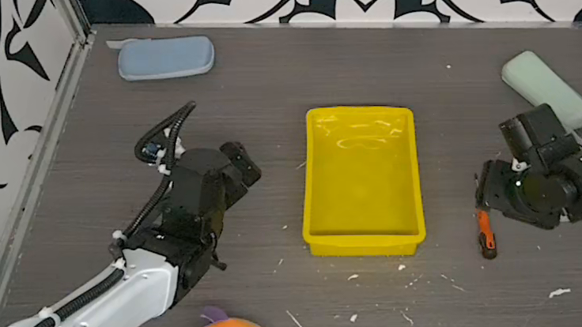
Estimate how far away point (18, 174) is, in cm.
106.7
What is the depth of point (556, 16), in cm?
127.1
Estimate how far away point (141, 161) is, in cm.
75.8
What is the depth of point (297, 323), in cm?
85.7
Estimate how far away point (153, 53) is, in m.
1.155
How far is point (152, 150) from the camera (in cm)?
76.0
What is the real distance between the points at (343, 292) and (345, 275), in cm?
2.5
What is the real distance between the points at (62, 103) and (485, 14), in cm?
87.9
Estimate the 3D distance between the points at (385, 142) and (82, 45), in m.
0.678
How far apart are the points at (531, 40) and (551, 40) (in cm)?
5.0
